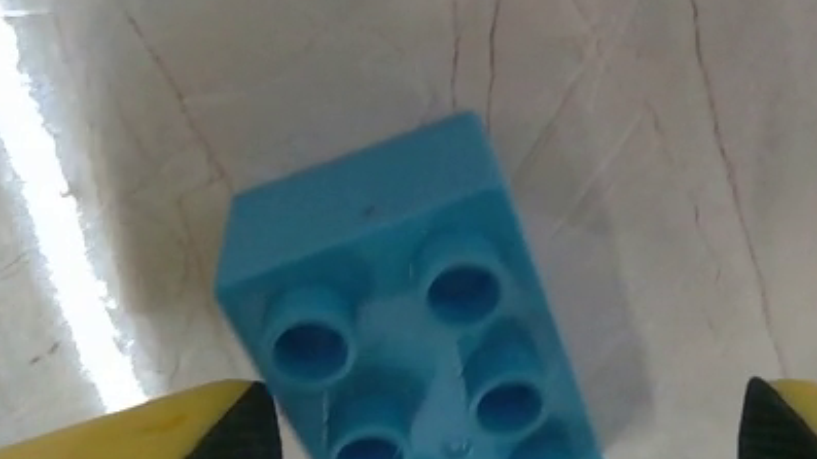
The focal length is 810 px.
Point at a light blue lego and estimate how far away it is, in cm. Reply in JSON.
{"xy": [379, 289], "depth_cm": 8.1}
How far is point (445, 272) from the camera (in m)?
0.083
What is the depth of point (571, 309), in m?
0.113
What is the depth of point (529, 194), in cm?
10.4
